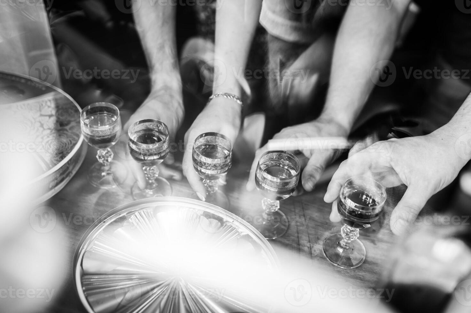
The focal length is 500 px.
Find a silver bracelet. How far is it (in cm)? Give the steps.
Position in the image: (227, 97)
Edges: (210, 96), (241, 100)
Apparent span = sqrt((241 - 210)^2 + (100 - 96)^2) = 31 px
Real span: about 4.9 cm
Depth = focal length * real span / apparent span = 500 * 4.9 / 31 = 79.0 cm
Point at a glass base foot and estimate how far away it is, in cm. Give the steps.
Position in the image: (343, 254)
Edges: (322, 245), (364, 259)
Apparent span = sqrt((364 - 322)^2 + (259 - 245)^2) = 44 px
Real span: about 5.2 cm
Depth = focal length * real span / apparent span = 500 * 5.2 / 44 = 59.1 cm
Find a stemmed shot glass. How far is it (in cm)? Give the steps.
Position in the image: (355, 219)
Edges: (339, 267), (369, 178)
Apparent span = sqrt((369 - 339)^2 + (267 - 178)^2) = 94 px
Real span: about 11.0 cm
Depth = focal length * real span / apparent span = 500 * 11.0 / 94 = 58.5 cm
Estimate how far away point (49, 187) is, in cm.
61.0
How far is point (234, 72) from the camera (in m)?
0.780
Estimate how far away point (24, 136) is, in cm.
67.3
